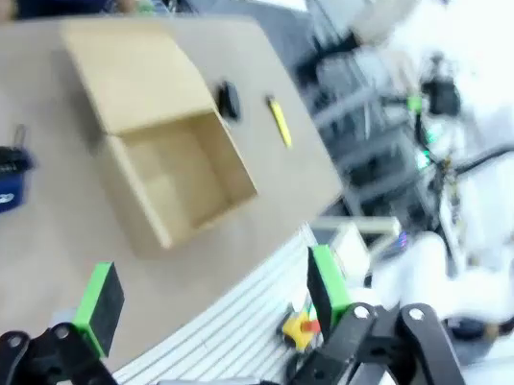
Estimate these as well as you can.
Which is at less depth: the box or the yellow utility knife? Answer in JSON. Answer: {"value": "box"}
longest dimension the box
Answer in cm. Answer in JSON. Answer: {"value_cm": 41.9}
